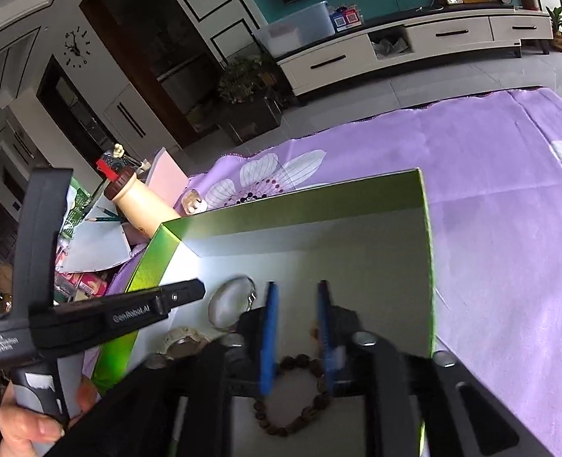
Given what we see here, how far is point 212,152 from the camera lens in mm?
1981

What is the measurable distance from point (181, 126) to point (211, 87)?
1107 millimetres

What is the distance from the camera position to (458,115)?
0.852 feet

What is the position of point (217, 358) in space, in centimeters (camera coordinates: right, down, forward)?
(-2.0, 4.0, 7.2)

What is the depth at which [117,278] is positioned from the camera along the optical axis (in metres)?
0.424

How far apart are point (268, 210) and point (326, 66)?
1.569 m

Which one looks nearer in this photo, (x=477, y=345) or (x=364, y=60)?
(x=477, y=345)

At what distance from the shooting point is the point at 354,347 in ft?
0.253

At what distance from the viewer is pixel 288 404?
16.0 centimetres

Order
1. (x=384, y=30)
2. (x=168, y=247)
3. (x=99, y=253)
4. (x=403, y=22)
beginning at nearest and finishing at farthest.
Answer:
1. (x=168, y=247)
2. (x=99, y=253)
3. (x=403, y=22)
4. (x=384, y=30)

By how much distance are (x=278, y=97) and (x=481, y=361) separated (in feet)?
6.089

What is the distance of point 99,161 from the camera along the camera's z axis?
0.342 m

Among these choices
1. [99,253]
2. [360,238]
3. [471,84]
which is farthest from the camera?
[471,84]

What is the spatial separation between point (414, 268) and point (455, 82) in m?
1.468

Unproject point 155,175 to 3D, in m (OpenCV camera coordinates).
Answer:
(-0.239, -0.098, 0.449)

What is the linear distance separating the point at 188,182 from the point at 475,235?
51.6cm

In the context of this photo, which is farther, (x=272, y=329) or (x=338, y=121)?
(x=338, y=121)

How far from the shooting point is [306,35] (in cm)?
128.8

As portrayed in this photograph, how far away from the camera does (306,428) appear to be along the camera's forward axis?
0.141 meters

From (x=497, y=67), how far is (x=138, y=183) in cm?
183.8

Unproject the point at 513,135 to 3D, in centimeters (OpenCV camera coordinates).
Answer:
(26.1, -10.5, 19.4)

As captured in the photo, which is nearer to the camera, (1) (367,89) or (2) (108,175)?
(2) (108,175)

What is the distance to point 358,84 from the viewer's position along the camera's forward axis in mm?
1479
